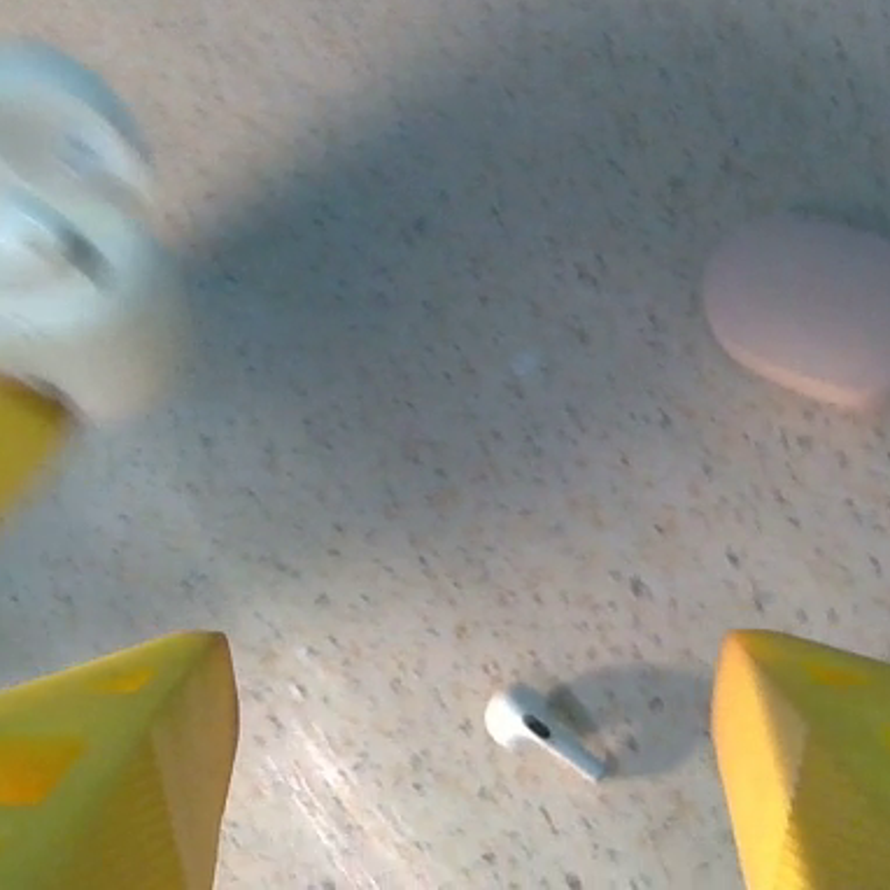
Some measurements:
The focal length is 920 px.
Query: In an upside-down mirrored copy of this picture, flipped only top to bottom, which half holds the pale pink pebble-shaped case near <825, 308>: right or left?
Result: right
Query: For the slowest grab of the pale pink pebble-shaped case near <825, 308>, should the gripper parked at the right or left edge of the picture be used?
Result: left
